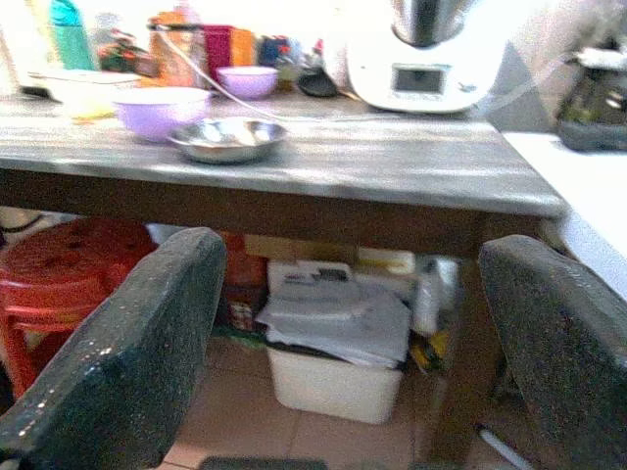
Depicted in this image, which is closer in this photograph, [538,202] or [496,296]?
[496,296]

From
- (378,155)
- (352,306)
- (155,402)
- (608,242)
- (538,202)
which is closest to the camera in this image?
(155,402)

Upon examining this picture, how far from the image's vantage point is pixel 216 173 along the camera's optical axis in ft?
1.52

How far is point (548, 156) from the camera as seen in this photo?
56.6 centimetres

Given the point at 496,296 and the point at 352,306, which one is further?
the point at 352,306

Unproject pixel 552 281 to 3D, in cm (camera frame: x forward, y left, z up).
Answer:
(7.5, -4.5, -1.0)

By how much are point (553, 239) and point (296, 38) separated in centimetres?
81.3

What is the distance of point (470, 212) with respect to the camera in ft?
1.44

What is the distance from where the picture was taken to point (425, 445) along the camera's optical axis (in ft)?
2.28

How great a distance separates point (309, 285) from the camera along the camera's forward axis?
101.0 cm

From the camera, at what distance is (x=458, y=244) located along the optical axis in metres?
0.47

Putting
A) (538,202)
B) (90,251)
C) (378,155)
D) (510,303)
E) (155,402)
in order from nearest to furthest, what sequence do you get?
(155,402)
(510,303)
(538,202)
(378,155)
(90,251)

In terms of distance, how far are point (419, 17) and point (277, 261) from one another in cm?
65.5

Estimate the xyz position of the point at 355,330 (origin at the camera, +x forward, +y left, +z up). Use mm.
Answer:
(887, -90, -228)

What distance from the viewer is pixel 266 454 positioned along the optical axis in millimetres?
890

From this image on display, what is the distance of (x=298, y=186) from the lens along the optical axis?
17.62 inches

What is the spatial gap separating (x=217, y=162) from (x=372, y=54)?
46.4 centimetres

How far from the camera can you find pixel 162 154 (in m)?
0.53

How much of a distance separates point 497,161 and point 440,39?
14.42 inches

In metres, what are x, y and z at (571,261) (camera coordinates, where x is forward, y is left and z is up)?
(0.080, -0.052, -0.007)

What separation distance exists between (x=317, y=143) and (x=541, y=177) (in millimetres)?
294

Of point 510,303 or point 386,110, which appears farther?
point 386,110

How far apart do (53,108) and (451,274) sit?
991mm
